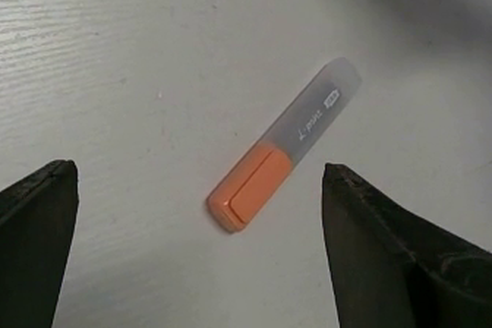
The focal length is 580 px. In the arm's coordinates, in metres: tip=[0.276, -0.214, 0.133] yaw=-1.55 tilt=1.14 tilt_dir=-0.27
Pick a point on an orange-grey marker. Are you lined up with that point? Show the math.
Orange-grey marker: at (268, 163)
Going straight down, the gripper lands at: (64, 190)
Gap right in the picture ≈ 0.098 m
Gap up in the picture ≈ 0.014 m
Picture right, in the arm's axes = (cos(yaw), sin(yaw)) = (cos(-1.55), sin(-1.55)) = (0.021, -1.000)
Picture up, in the arm's axes = (-sin(yaw), cos(yaw)) = (1.000, 0.021)
Move = gap right × picture right + gap up × picture up = 0.098 × (0.021, -1.000) + 0.014 × (1.000, 0.021) = (0.016, -0.098) m
New position = tip + move = (0.276, -0.214) + (0.016, -0.098) = (0.292, -0.312) m
Distance to move = √(0.016² + (-0.098)²) = 0.099 m
Lined up (within 0.02 m)? 0.099 ≥ 0.02, so no
